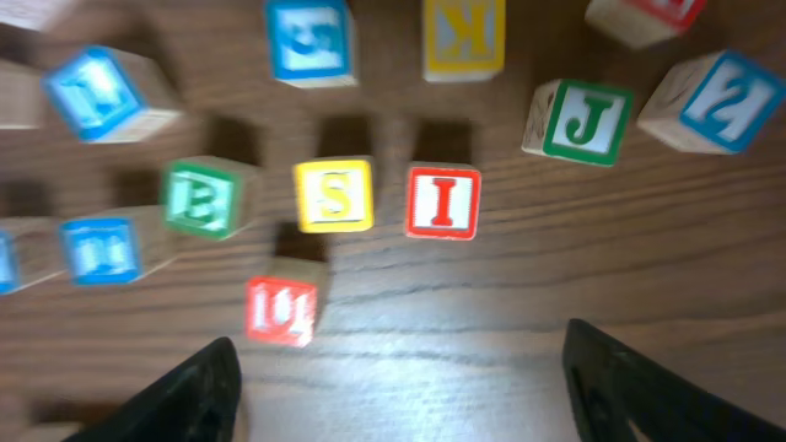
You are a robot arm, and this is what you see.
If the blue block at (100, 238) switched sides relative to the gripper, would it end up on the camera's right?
yes

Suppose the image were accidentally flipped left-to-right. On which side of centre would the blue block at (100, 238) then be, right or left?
right

